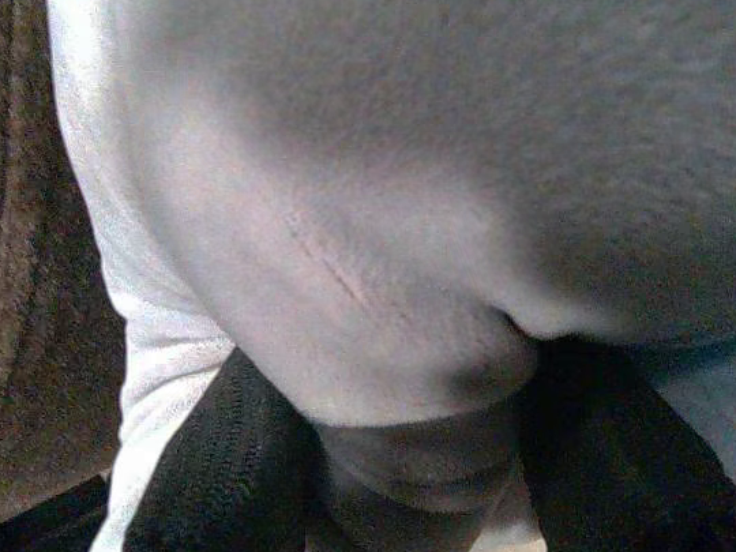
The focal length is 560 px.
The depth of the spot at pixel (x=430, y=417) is 6.7 cm.
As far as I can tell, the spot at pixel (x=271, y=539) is 6.6 cm from the camera.
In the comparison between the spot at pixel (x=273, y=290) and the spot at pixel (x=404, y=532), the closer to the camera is the spot at pixel (x=273, y=290).
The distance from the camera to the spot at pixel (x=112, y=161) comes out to 7.9 cm.
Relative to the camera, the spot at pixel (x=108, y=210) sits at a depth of 9.5 cm.
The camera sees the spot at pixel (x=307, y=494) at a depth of 7.6 cm.
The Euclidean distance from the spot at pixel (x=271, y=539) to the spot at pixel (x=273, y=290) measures 3.0 cm.
